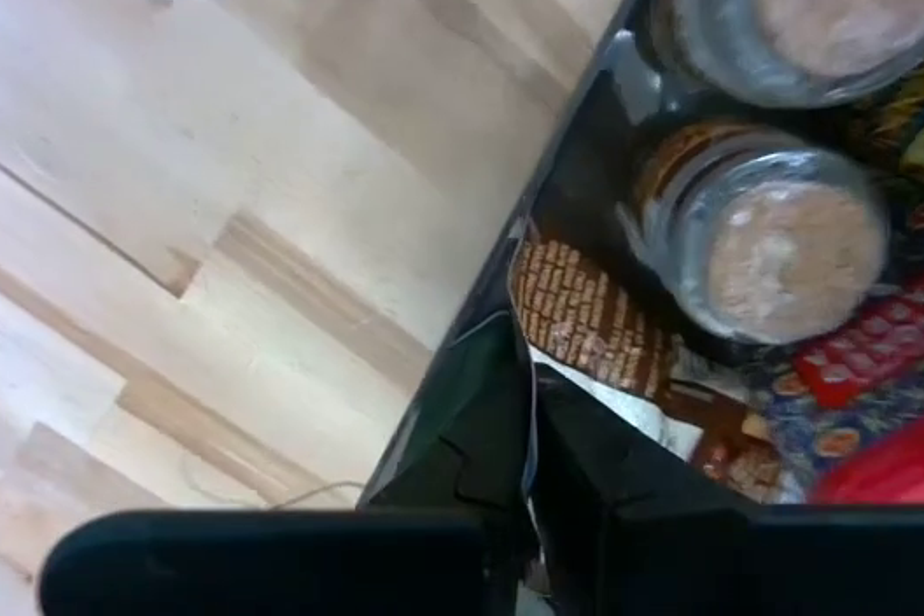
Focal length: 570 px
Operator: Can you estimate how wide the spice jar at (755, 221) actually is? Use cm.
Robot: I'd say 5.2 centimetres.
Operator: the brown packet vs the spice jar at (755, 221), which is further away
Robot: The farther one is the brown packet.
